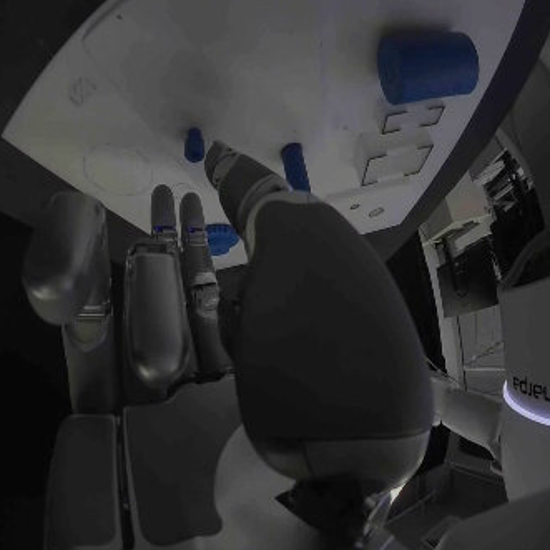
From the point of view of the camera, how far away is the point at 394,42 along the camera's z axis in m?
0.087

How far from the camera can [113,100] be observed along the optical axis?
93 millimetres

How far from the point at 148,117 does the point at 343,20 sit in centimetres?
11.7

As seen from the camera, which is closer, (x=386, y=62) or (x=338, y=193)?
(x=386, y=62)

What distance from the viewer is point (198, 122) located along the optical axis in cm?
11.4

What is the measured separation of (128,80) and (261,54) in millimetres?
68

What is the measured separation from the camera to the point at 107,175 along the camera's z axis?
142mm

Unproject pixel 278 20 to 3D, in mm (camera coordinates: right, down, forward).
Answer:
(6, -90, 74)

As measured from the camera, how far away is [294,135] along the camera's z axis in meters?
0.142

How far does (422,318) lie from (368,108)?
1.570 metres

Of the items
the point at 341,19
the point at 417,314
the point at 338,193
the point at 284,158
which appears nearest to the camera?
the point at 341,19

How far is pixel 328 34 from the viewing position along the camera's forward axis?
92 millimetres

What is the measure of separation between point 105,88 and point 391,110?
0.191m

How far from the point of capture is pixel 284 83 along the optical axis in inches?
4.14

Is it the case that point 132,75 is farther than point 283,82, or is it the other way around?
point 283,82

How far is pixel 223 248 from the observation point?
282mm

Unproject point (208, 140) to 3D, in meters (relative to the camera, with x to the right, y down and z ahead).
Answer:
(-0.042, -0.070, 0.130)

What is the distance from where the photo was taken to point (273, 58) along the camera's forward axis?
91 millimetres

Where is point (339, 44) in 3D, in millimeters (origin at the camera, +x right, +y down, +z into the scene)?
(41, -102, 97)

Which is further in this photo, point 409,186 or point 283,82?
point 409,186

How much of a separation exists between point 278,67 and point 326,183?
0.468 feet

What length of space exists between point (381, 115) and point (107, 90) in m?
0.187

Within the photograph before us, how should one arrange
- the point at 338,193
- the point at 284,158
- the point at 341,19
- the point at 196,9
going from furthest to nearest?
the point at 338,193 → the point at 284,158 → the point at 341,19 → the point at 196,9
